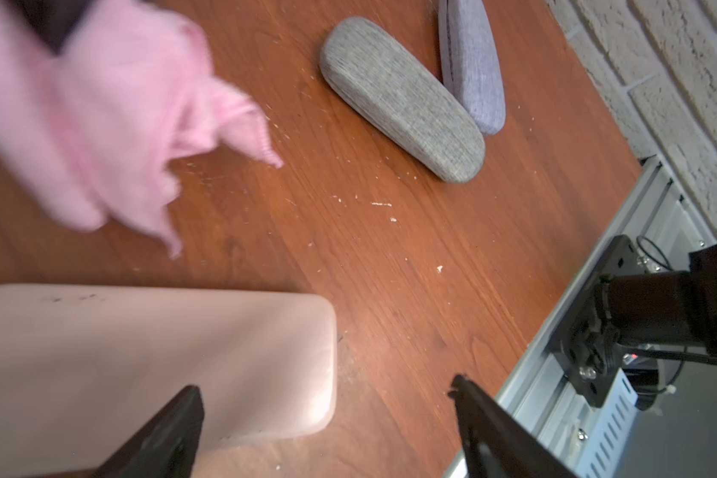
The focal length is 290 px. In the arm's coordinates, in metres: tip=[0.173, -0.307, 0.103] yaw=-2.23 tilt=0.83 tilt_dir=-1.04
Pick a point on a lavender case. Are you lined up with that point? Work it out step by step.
Lavender case: at (471, 49)
Going straight down, the gripper lands at: (286, 360)
Error right in the image ≈ 0.161 m
Error up in the image ≈ 0.243 m
Image right, in the arm's axes = (cos(yaw), sin(yaw)) = (cos(-2.23), sin(-2.23)) = (-0.612, -0.790)
Image up, in the arm's axes = (-sin(yaw), cos(yaw)) = (0.790, -0.612)
Move = error right × image right + error up × image up = 0.161 × (-0.612, -0.790) + 0.243 × (0.790, -0.612) = (0.093, -0.276) m
Target = tip + move = (0.173, -0.307) + (0.093, -0.276) = (0.266, -0.583) m
Length of the move = √(0.093² + (-0.276)²) = 0.291 m
Lined up (within 0.02 m)? 0.291 ≥ 0.02, so no
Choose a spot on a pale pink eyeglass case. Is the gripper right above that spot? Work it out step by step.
Pale pink eyeglass case: at (127, 355)
Going straight down, the gripper lands at: (286, 360)
Error right in the image ≈ -0.075 m
Error up in the image ≈ 0.005 m
Image right, in the arm's axes = (cos(yaw), sin(yaw)) = (cos(-2.23), sin(-2.23)) = (-0.612, -0.790)
Image up, in the arm's axes = (-sin(yaw), cos(yaw)) = (0.790, -0.612)
Move = error right × image right + error up × image up = -0.075 × (-0.612, -0.790) + 0.005 × (0.790, -0.612) = (0.050, 0.056) m
Target = tip + move = (0.173, -0.307) + (0.050, 0.056) = (0.223, -0.251) m
Length of the move = √(0.050² + 0.056²) = 0.075 m
Lined up (within 0.02 m)? 0.075 ≥ 0.02, so no
